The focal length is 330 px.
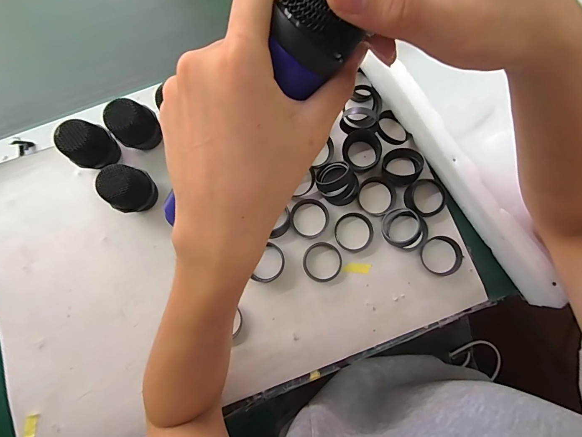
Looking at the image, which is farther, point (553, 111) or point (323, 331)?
point (323, 331)

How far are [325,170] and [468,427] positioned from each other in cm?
30.1

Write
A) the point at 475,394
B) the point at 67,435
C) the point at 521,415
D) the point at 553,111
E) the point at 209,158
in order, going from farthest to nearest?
the point at 67,435, the point at 475,394, the point at 521,415, the point at 553,111, the point at 209,158

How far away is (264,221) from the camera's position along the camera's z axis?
16.7cm

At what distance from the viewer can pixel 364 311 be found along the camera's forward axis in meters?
0.357

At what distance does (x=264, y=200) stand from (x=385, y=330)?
0.856ft

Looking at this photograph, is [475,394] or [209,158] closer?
[209,158]

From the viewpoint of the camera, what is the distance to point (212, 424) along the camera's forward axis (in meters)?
0.277

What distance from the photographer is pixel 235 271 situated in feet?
0.576

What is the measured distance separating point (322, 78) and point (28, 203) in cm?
39.7

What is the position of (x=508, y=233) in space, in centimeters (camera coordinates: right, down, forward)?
(22.1, 1.5, 31.8)

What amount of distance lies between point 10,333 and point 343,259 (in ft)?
1.229

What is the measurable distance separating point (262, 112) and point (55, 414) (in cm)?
40.6

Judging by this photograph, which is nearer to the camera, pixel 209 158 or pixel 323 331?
pixel 209 158

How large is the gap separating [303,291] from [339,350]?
0.073 m

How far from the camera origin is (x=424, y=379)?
1.486 ft

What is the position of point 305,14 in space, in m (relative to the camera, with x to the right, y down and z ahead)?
(0.007, -0.089, 0.142)

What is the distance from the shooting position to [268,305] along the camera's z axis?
36.5 centimetres

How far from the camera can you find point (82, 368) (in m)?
0.366

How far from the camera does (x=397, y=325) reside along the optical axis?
35.3 cm

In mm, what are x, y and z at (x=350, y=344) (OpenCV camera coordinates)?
(66, 137, 352)

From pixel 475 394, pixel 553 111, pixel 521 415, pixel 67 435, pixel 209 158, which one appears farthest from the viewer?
pixel 67 435

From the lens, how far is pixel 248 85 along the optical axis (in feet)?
0.465
